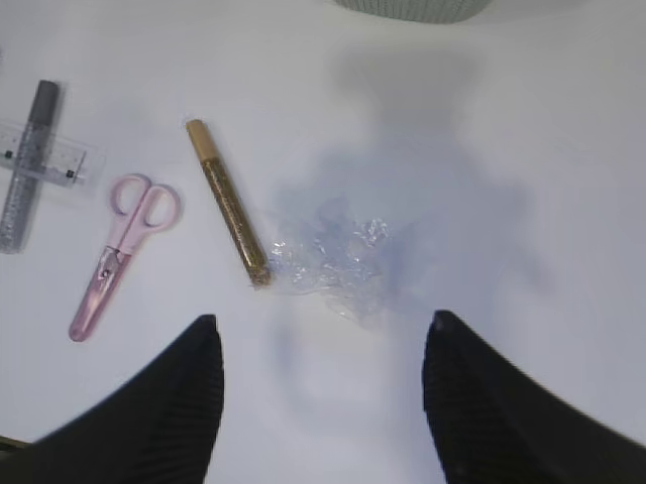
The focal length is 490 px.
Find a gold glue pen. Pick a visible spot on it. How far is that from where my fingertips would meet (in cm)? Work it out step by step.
Where the fingertips would meet: at (320, 326), depth ≈ 12.1 cm
Gold glue pen: at (245, 239), depth ≈ 33.7 cm
Forward = object depth - fingertip depth = 33.7 - 12.1 = 21.6 cm
Right of the fingertips ≈ -5.3 cm
Down from the fingertips ≈ -1.4 cm
Distance = √(forward² + right² + down²) = √(21.6² + (-5.3)² + (-1.4)²) = 22.3 cm
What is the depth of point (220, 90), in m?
0.367
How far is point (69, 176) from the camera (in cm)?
35.2
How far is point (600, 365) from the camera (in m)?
0.318
